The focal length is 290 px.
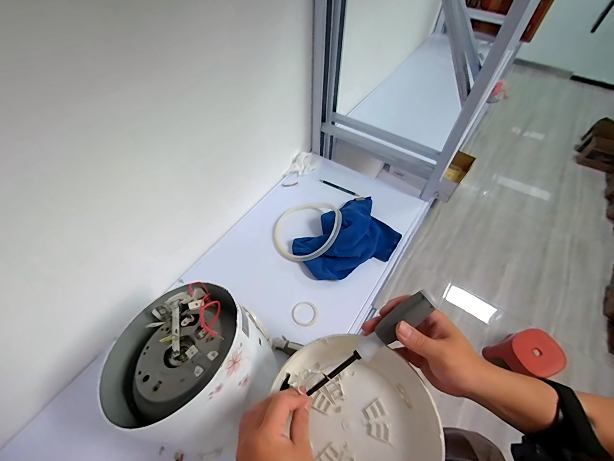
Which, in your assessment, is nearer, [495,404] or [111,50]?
[495,404]

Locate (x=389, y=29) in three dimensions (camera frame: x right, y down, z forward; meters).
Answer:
(0.212, -0.515, 0.731)

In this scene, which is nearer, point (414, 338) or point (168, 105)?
point (414, 338)

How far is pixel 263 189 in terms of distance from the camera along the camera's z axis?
876mm

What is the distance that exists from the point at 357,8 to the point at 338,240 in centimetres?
63.4

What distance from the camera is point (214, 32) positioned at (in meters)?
0.681

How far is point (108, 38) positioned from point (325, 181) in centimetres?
64.0

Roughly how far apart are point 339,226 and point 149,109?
569 millimetres

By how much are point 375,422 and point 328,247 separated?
0.396 metres

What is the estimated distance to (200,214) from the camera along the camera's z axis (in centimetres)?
80.3

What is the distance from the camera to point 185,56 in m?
0.712

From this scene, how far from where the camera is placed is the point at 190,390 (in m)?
0.385

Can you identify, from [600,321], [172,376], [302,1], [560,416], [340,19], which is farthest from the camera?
[600,321]

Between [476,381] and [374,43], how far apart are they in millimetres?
840

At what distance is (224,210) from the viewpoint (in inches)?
32.69

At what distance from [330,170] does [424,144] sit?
29.2 cm

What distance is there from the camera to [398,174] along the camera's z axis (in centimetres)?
87.0

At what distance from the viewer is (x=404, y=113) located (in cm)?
85.5

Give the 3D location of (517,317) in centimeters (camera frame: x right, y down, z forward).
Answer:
(129.0, 53.2, 175.0)

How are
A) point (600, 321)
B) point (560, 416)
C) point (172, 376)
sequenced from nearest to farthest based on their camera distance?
point (560, 416) → point (172, 376) → point (600, 321)

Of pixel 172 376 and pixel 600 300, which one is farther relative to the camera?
pixel 600 300

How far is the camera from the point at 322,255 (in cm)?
69.3

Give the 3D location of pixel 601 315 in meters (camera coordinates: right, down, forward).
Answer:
(1.763, 0.510, 1.708)
